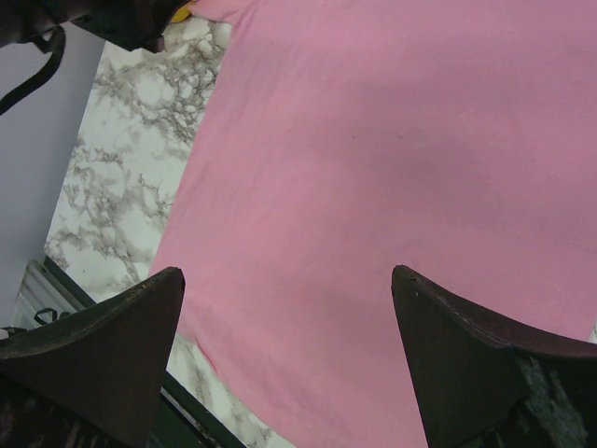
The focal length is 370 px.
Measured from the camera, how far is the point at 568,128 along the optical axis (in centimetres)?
26.6

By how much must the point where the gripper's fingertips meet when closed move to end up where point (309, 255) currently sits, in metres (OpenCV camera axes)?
(0.014, 0.010, 0.225)

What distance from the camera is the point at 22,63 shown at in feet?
2.060

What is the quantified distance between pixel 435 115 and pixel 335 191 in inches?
4.52

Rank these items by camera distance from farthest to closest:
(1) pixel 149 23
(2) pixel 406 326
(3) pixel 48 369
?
(1) pixel 149 23 → (2) pixel 406 326 → (3) pixel 48 369

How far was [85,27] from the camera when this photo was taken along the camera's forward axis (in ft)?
0.749

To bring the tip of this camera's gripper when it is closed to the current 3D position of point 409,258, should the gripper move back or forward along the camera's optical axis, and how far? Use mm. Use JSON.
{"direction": "forward", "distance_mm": 169}

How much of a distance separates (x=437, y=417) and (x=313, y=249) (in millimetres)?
275

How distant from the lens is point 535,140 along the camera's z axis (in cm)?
27.7

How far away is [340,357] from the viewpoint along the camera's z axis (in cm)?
34.1

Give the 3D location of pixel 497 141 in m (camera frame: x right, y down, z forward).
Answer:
(0.158, -0.068, 0.292)

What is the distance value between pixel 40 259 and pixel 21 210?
0.362ft

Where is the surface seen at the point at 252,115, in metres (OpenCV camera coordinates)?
(-0.059, -0.135, 0.445)

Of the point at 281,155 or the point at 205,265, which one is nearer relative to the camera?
the point at 281,155

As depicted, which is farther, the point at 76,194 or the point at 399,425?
the point at 76,194

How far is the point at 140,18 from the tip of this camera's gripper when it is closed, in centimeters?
17.3

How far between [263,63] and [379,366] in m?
0.365

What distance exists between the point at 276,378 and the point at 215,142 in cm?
29.6

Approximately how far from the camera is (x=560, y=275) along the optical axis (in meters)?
0.257

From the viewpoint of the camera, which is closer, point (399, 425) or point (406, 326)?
point (406, 326)

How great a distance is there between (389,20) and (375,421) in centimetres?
37.7

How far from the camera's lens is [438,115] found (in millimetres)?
320

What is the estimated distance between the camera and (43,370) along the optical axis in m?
0.068

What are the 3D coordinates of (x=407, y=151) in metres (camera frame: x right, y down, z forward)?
(0.096, -0.067, 0.332)

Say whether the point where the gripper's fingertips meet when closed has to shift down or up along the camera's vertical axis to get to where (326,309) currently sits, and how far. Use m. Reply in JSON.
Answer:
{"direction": "down", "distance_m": 0.061}

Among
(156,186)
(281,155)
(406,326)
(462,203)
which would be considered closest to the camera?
(406,326)

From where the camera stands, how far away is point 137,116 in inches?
23.22
